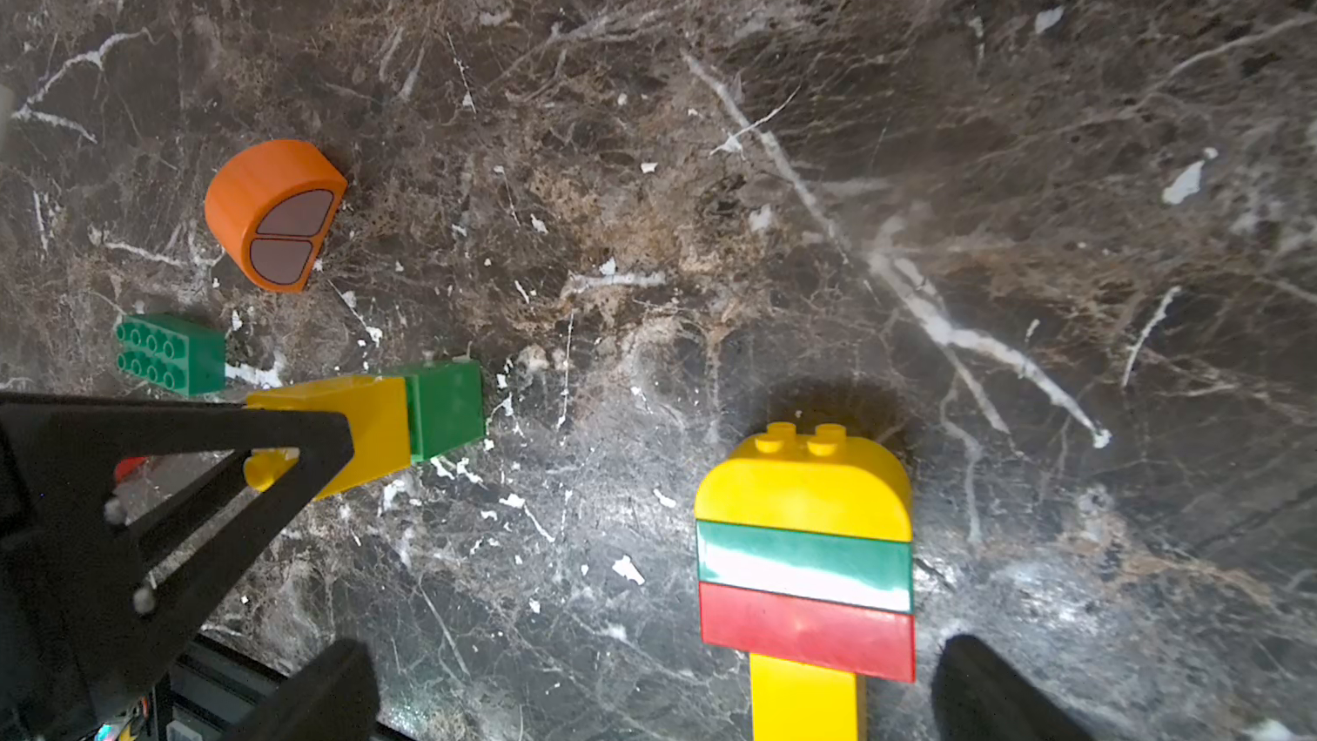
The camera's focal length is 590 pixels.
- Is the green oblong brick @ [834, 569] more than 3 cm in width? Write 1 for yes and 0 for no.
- 0
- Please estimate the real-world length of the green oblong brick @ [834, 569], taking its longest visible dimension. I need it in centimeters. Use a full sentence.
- A ruler laid along the green oblong brick @ [834, 569] would read about 6.2 cm.
